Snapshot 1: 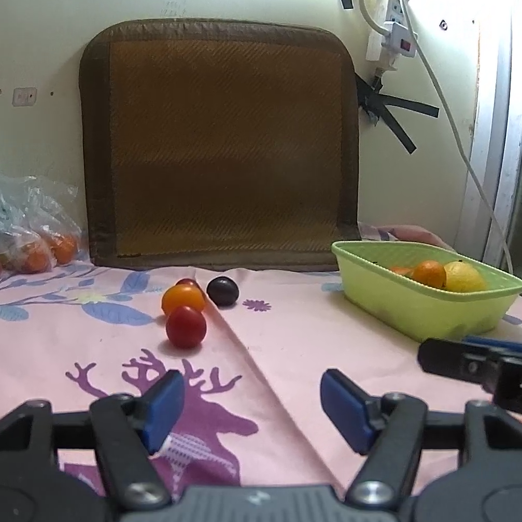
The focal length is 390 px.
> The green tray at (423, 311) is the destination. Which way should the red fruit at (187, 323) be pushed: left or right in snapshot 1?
Right.
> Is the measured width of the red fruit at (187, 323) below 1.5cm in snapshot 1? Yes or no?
No.
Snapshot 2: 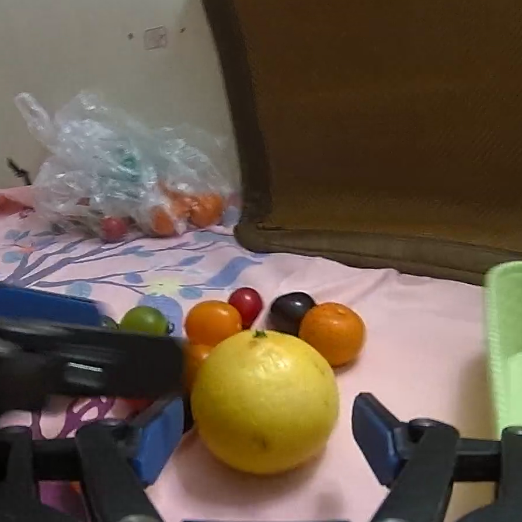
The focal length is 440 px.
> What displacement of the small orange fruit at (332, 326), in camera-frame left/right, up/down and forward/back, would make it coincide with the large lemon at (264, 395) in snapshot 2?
Left: 3.5cm, down: 2.1cm, back: 6.8cm.
